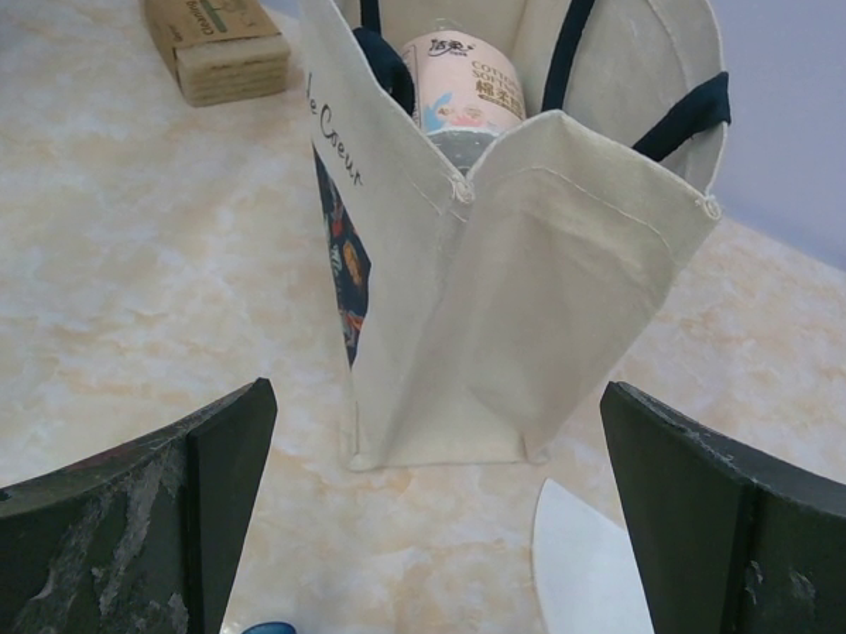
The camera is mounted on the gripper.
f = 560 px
Would lining up on the cloth tote bag seen at (497, 285) mean heading right? Yes or no? yes
If the gripper moves 0.05 m in the direction it points, is it still short of the cloth tote bag seen at (497, 285), or not? Yes or no? yes
